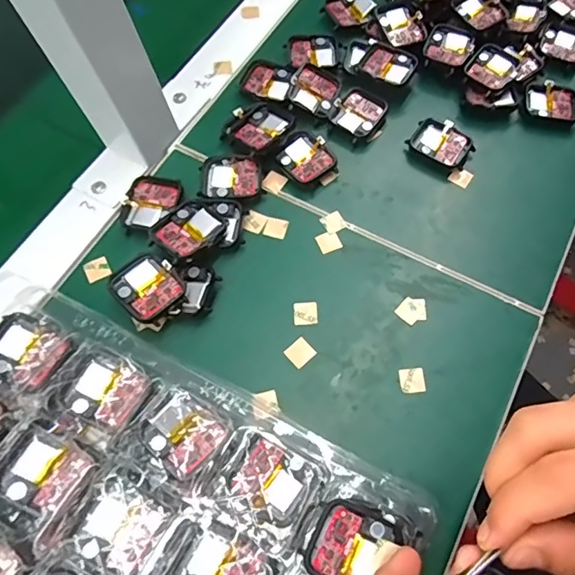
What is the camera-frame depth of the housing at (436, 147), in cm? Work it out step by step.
Edges: (418, 123), (467, 159)
Real size parallel to the image plane ≈ 4.7 cm
Size in pixels = √((467 - 418)² + (159 - 123)²) = 61 px
Focal length ≈ 500 px
Distance from the camera = focal length × real size / size in pixels = 500 × 4.7 / 61 = 38.5 cm
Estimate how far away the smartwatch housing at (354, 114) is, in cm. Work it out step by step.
Edges: (335, 100), (381, 128)
Real size parallel to the image plane ≈ 4.2 cm
Size in pixels = √((381 - 335)² + (128 - 100)²) = 54 px
Distance from the camera = focal length × real size / size in pixels = 500 × 4.2 / 54 = 38.9 cm
